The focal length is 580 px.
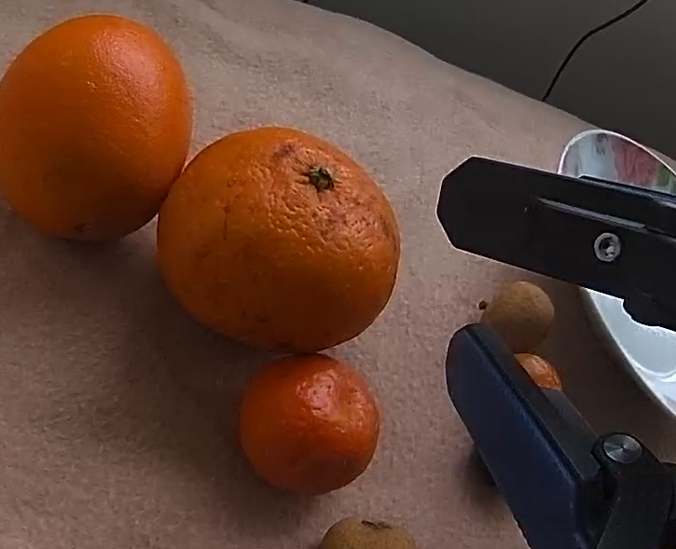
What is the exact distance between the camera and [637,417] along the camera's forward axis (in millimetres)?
242

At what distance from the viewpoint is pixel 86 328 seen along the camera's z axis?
0.518 ft

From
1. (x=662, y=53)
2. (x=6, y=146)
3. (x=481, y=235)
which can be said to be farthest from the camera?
(x=662, y=53)

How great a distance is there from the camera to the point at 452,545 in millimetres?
174

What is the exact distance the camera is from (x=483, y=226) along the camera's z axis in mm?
111

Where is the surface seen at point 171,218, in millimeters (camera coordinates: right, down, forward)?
(-45, -15, 151)

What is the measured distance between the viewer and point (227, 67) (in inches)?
9.42

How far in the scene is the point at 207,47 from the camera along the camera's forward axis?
24.0 cm

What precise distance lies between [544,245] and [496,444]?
36 millimetres

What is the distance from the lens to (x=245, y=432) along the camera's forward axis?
0.491ft

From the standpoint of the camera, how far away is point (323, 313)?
149 mm

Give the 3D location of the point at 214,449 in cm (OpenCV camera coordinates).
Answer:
(-3.3, 5.2, 15.9)

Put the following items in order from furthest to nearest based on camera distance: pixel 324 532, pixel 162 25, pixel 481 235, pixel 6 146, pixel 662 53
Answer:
pixel 662 53, pixel 162 25, pixel 324 532, pixel 6 146, pixel 481 235

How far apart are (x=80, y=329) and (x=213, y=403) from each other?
45 mm

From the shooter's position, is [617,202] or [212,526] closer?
[617,202]

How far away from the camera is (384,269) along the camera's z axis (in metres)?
0.160

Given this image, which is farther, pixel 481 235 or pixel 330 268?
pixel 330 268

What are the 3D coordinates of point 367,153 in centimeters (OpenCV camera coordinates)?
(1.4, -5.3, 24.9)

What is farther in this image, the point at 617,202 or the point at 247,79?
the point at 247,79

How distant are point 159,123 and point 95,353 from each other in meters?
0.070

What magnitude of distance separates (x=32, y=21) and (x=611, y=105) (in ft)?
1.737

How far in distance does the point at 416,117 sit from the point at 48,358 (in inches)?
8.06

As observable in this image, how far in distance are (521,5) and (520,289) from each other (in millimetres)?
324
